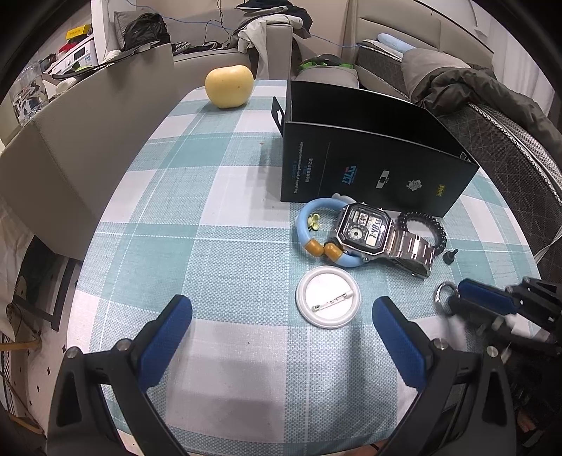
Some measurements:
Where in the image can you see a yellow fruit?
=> (229, 85)
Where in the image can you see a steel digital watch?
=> (365, 228)
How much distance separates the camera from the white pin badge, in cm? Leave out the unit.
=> 13.1
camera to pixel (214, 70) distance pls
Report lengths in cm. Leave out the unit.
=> 23.8
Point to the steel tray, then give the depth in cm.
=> Not found.
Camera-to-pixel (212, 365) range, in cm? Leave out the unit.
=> 10.7
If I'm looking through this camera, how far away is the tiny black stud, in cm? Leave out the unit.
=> 14.8
